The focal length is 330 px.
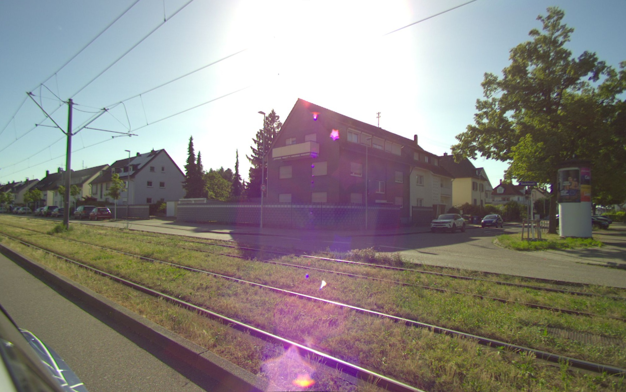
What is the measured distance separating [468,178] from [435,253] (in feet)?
154

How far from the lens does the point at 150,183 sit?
188 ft

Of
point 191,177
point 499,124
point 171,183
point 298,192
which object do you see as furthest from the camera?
point 171,183

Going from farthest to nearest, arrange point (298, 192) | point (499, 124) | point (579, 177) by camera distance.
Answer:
point (298, 192) > point (499, 124) > point (579, 177)

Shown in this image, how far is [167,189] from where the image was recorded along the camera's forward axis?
59.5 meters

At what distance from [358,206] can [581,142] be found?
51.7ft

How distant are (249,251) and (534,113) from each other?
22916 millimetres

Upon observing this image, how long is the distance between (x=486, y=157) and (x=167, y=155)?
176 feet

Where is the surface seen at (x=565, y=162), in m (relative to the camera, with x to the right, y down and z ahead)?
(16.45, -1.99, 20.82)

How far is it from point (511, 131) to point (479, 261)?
16371mm

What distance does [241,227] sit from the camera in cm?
2672

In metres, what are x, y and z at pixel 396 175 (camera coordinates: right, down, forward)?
(9.74, -2.01, 35.68)

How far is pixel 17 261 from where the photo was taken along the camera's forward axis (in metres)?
8.72

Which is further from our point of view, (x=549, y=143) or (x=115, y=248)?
(x=549, y=143)

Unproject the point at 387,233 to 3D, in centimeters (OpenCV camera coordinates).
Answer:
(604, 284, 2481)

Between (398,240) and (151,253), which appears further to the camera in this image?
(398,240)

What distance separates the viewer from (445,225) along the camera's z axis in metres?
25.4

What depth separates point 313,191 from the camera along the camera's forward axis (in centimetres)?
2999

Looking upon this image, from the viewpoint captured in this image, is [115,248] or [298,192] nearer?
[115,248]

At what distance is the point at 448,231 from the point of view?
25298 millimetres

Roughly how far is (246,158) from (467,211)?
35823mm

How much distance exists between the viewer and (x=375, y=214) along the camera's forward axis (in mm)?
26975

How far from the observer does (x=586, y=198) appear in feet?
54.2
